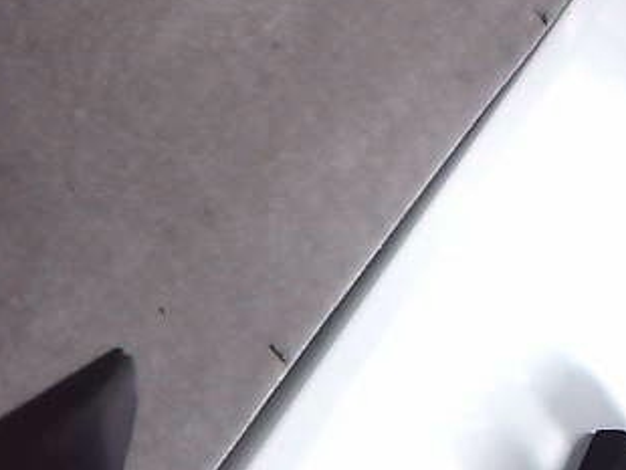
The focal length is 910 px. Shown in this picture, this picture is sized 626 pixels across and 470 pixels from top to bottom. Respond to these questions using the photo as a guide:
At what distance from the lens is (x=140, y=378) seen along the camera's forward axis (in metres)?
0.308

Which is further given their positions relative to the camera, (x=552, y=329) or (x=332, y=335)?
(x=552, y=329)

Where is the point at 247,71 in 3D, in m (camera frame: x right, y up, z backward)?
(-0.025, 0.061, -0.344)

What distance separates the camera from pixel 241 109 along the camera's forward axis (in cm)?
34.1

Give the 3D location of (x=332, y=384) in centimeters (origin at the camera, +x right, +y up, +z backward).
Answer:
(0.7, -5.5, -34.4)

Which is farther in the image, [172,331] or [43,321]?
[172,331]

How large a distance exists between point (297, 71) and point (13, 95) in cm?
10.6

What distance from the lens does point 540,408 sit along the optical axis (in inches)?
15.58

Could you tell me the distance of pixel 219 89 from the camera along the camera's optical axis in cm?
33.7

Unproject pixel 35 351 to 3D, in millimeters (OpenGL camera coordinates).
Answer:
(-83, -35, -293)

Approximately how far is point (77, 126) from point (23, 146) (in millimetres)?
19

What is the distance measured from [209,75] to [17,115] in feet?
0.226

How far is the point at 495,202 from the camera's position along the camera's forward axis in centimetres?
40.1

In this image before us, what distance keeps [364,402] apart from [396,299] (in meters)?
0.042

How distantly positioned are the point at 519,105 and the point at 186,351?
7.77 inches

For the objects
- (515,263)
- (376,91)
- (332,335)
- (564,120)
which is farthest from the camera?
(564,120)

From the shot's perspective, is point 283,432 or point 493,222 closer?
point 283,432

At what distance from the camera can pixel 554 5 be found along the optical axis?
0.442 meters

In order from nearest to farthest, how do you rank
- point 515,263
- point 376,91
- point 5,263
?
point 5,263
point 376,91
point 515,263

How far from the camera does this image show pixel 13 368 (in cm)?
28.9

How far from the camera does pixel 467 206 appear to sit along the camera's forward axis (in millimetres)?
392

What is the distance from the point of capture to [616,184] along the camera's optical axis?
44.4 centimetres

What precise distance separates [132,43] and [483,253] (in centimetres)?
17.0
